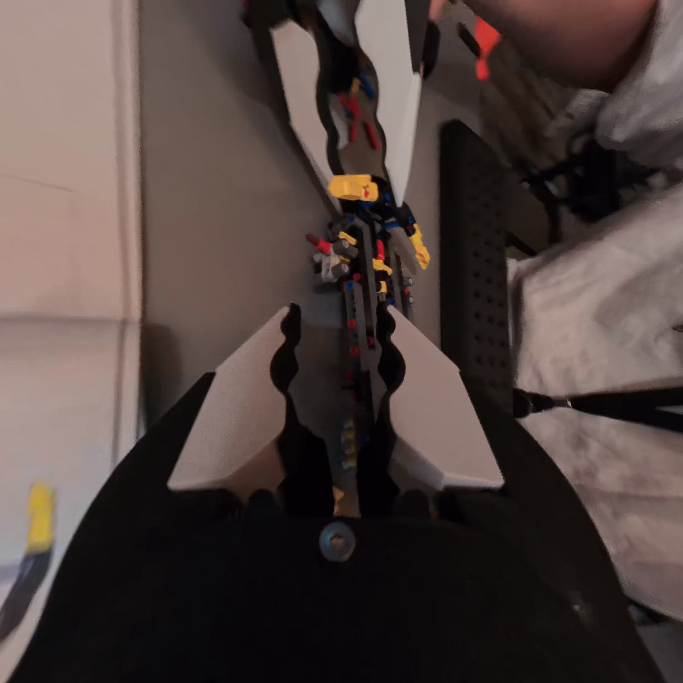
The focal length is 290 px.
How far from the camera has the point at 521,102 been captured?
7.356 feet

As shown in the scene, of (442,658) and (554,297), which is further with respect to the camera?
(554,297)

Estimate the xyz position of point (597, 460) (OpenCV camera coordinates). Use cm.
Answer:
(23.1, 10.7, 26.0)

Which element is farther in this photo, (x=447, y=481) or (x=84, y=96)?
(x=84, y=96)

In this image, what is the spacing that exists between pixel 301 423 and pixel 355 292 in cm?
9.3

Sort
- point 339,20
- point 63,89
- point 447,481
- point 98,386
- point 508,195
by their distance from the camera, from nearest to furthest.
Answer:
point 447,481 → point 98,386 → point 63,89 → point 339,20 → point 508,195

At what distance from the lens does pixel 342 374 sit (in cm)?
21.2

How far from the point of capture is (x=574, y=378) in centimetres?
28.8

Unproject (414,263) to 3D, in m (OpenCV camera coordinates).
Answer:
(0.068, -0.074, 0.270)

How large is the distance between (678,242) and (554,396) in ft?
0.552

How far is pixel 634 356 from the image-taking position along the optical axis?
10.24 inches

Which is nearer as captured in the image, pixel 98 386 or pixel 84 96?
pixel 98 386

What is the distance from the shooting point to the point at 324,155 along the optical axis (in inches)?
7.06

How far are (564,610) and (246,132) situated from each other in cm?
25.1

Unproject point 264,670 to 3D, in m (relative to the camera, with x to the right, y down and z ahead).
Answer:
(-0.010, 0.043, 0.037)

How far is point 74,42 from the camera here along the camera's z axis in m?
0.141

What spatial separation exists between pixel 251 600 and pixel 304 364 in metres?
0.156

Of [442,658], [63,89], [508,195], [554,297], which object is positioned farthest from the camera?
[508,195]

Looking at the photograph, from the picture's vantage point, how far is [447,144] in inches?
12.09

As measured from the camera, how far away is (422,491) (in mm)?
66

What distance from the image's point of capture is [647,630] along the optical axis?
0.241 metres

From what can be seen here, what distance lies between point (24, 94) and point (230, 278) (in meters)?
0.113

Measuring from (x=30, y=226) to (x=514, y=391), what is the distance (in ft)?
1.290
